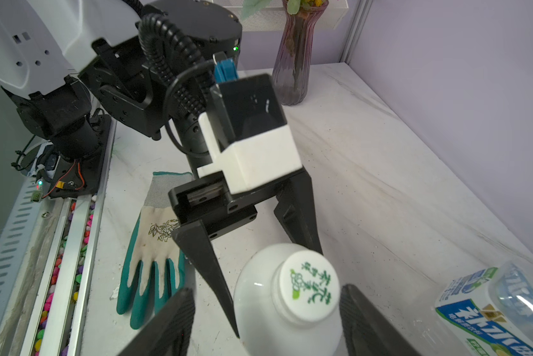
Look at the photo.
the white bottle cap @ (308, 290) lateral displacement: 2 centimetres to the right
